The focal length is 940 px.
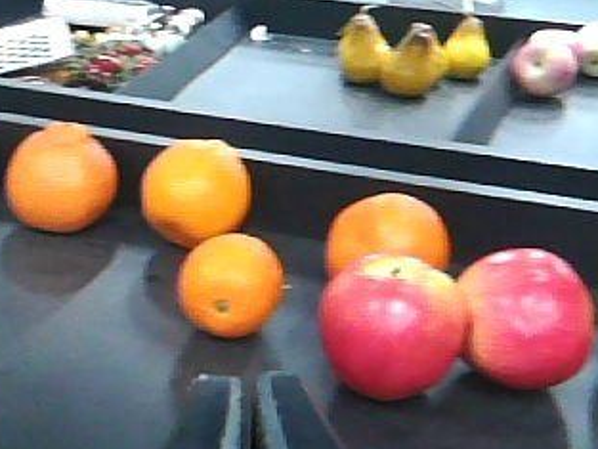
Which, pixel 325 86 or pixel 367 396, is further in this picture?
pixel 325 86

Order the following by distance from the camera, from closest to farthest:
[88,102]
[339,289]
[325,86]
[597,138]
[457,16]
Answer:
1. [339,289]
2. [88,102]
3. [597,138]
4. [325,86]
5. [457,16]

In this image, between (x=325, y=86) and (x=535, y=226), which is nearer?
(x=535, y=226)

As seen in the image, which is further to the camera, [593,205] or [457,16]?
[457,16]

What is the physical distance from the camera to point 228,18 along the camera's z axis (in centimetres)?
158.1

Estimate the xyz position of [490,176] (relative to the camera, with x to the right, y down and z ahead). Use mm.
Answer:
(183, -46, 925)

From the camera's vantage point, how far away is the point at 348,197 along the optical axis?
33.56 inches

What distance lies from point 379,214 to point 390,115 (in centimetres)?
55.3

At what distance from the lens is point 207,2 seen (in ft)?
5.473

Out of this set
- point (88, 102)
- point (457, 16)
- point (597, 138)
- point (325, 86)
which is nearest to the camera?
point (88, 102)

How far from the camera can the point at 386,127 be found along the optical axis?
121.6cm

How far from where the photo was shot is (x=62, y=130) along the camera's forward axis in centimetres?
83.2

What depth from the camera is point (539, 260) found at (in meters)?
0.647

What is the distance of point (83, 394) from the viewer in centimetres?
61.6

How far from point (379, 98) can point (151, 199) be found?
60.4cm

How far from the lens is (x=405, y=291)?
2.002 feet

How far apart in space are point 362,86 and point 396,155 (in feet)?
1.518

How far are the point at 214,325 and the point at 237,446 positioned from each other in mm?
585

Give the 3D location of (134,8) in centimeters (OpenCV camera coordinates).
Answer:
(-26.8, -35.2, 152.6)

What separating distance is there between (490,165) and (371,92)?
0.468 meters

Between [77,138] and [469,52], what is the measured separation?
0.783 m

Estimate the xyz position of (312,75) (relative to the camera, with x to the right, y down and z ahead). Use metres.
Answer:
(0.019, -0.226, 1.433)

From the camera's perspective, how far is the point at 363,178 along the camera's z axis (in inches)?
33.28
